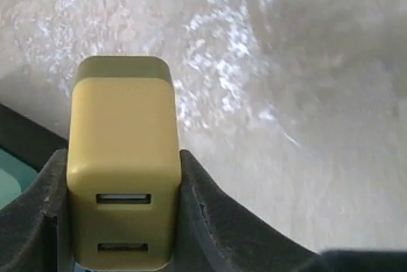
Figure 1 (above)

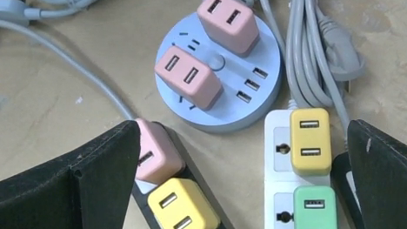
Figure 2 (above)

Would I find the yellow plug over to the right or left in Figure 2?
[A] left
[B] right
B
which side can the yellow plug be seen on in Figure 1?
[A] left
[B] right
A
